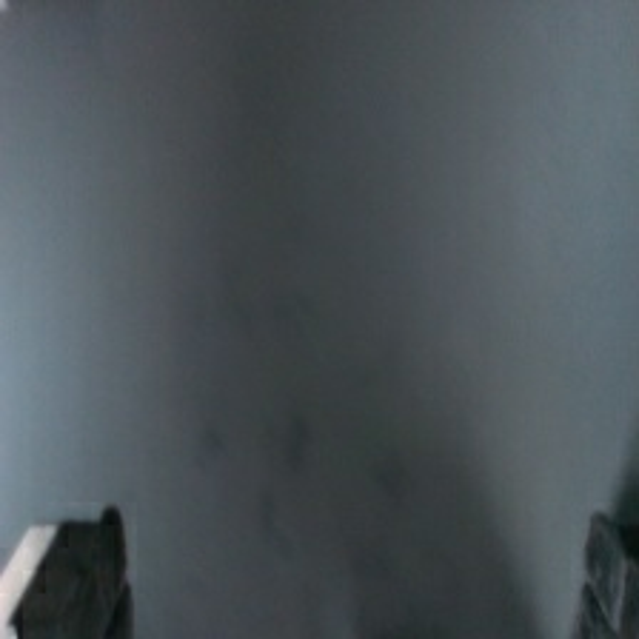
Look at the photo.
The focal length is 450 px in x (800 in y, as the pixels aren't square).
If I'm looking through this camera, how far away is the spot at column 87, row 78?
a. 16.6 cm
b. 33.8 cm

a.

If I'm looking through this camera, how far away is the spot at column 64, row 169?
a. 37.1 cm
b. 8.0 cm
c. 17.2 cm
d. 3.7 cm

c.

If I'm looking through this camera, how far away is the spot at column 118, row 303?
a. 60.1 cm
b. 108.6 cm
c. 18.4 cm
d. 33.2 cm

c.

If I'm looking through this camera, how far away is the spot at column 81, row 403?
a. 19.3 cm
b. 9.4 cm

a.

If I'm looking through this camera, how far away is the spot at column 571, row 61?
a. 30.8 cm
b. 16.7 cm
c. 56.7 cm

b.

